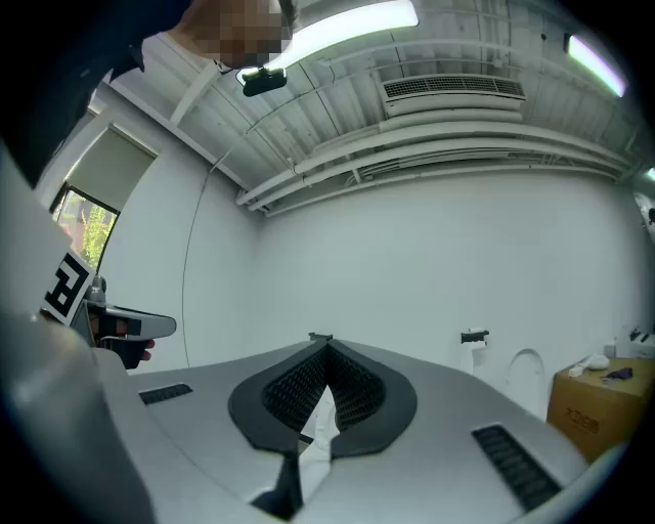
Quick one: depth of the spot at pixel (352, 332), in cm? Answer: 115.3 centimeters.
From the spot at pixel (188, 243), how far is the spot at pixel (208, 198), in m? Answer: 0.580 meters.
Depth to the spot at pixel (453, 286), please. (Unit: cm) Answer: 93.2 centimeters.
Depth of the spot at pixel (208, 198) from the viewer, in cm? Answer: 142.1 centimeters.
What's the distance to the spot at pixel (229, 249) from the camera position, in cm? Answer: 167.0 centimeters.
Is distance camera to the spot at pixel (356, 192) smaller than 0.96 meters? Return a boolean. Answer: False
